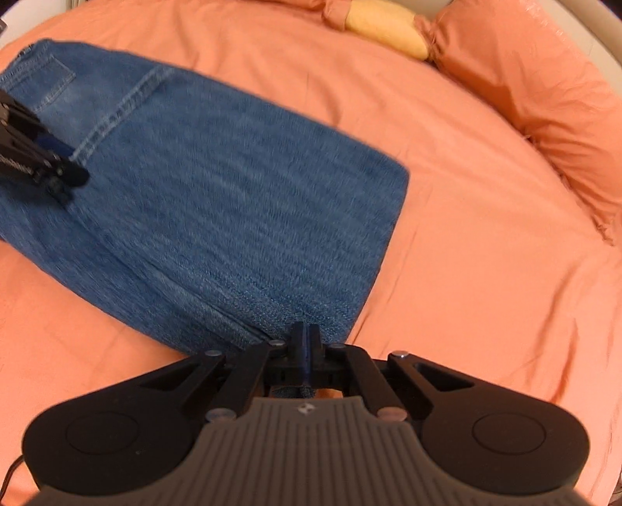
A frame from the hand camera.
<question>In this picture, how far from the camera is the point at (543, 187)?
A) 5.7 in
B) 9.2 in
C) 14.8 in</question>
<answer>C) 14.8 in</answer>
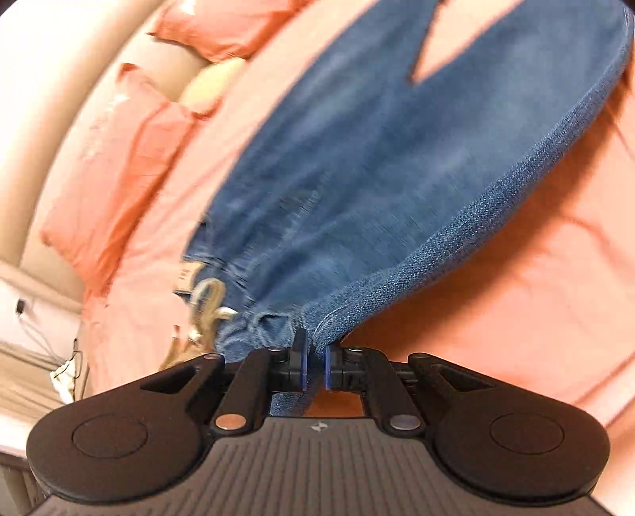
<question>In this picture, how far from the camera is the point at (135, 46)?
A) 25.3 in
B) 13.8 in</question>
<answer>A) 25.3 in</answer>
